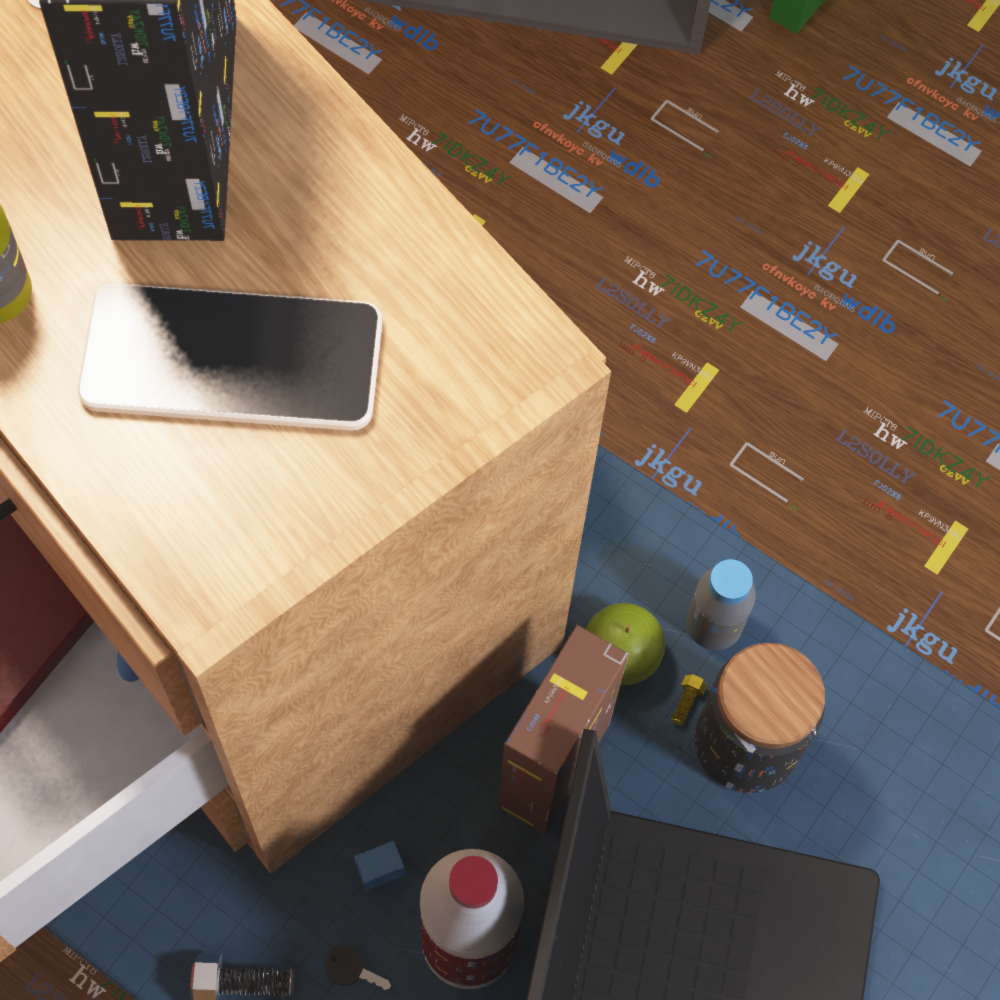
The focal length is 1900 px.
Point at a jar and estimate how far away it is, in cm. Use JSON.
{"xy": [759, 717], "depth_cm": 128.9}
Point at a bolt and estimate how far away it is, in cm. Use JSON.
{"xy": [688, 697], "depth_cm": 141.1}
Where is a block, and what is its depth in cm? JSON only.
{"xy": [380, 865], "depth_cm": 134.0}
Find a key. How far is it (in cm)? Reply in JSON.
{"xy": [350, 968], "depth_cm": 133.2}
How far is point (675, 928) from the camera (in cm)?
134.1
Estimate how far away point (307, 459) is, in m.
1.00
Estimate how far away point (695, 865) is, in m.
1.36
